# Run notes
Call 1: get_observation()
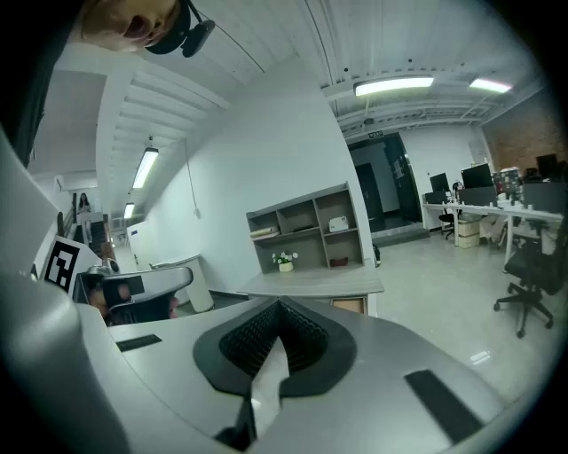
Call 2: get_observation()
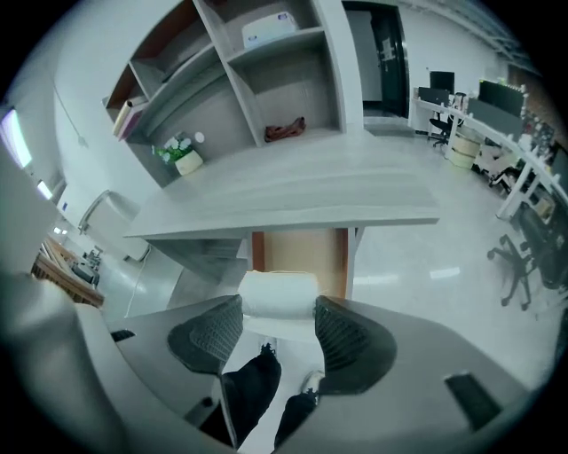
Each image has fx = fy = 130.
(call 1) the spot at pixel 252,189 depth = 1.23 metres
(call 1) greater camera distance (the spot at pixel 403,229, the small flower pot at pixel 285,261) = the spot at pixel 403,229
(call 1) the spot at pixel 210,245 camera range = 1.63 metres
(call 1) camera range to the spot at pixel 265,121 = 1.05 metres
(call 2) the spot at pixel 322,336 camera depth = 0.09 metres
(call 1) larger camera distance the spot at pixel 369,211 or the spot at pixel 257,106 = the spot at pixel 369,211
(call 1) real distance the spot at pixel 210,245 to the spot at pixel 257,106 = 1.70 metres
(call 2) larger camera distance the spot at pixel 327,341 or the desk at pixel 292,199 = the desk at pixel 292,199
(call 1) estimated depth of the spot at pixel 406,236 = 2.50 metres
